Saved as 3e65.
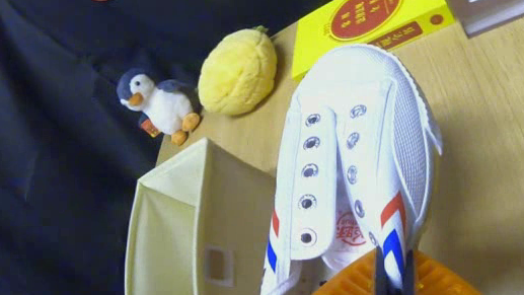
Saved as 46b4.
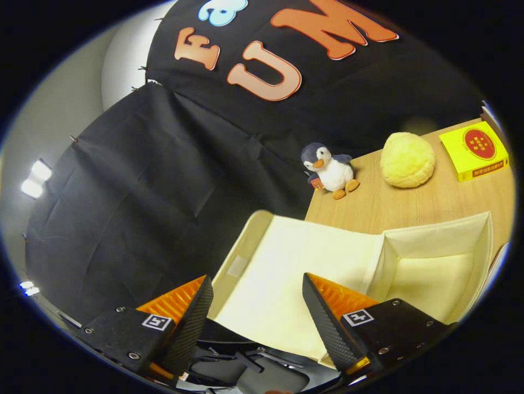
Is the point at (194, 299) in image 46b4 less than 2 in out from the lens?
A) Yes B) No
B) No
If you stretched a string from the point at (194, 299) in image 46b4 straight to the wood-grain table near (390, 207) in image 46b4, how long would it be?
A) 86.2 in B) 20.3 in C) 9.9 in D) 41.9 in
B) 20.3 in
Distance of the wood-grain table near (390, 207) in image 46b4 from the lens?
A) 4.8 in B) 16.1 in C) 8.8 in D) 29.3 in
B) 16.1 in
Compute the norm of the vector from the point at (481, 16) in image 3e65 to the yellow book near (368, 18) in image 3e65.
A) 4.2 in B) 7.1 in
B) 7.1 in
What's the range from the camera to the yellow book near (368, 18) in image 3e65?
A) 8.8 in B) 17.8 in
B) 17.8 in
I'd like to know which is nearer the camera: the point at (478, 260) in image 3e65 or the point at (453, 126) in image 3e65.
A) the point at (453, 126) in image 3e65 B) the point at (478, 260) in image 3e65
B) the point at (478, 260) in image 3e65
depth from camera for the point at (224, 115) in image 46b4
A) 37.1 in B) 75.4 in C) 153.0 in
A) 37.1 in
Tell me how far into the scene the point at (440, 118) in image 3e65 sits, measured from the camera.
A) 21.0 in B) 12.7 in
B) 12.7 in
